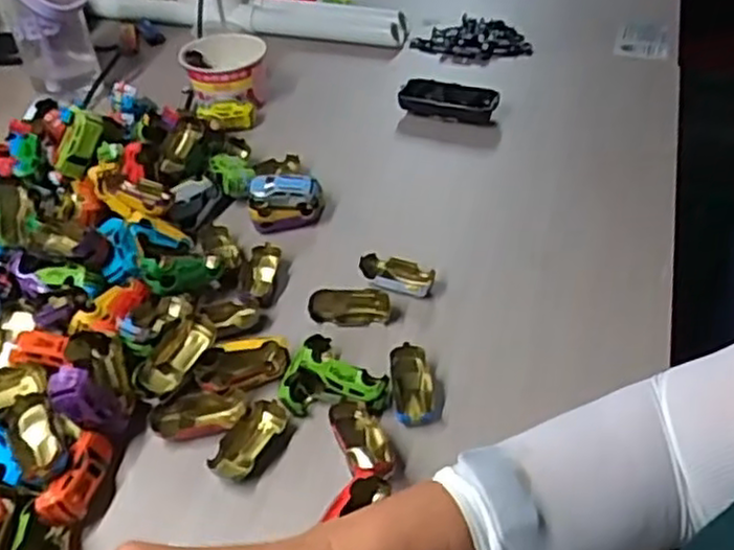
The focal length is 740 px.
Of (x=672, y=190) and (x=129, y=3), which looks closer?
(x=672, y=190)

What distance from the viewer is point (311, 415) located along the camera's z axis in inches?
20.82

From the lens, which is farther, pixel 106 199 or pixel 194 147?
pixel 194 147

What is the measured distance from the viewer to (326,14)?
3.090 ft

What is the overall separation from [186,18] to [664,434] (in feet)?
2.83

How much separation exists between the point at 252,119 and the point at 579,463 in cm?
57.2

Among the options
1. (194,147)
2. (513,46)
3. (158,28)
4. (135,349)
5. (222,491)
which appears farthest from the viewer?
(158,28)

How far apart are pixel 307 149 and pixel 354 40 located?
0.26 meters

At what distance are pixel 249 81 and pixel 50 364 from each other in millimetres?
414

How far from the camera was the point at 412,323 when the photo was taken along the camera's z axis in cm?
58.7

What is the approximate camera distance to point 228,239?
683 millimetres

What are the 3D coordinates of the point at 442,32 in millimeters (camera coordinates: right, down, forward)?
(94, -302, 915)

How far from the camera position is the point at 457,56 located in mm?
881

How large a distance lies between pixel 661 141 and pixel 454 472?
564 mm

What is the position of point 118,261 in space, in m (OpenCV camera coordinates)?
(-0.196, -0.010, 0.594)

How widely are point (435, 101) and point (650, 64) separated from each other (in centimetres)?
26.6

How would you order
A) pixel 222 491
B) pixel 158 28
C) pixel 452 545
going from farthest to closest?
pixel 158 28 > pixel 222 491 > pixel 452 545

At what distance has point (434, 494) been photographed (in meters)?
0.36

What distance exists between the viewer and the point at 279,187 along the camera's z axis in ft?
2.26

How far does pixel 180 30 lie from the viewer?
3.388 feet

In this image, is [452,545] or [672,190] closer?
[452,545]

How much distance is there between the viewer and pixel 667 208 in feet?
2.52

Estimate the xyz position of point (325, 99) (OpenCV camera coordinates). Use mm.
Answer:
(-50, -210, 888)
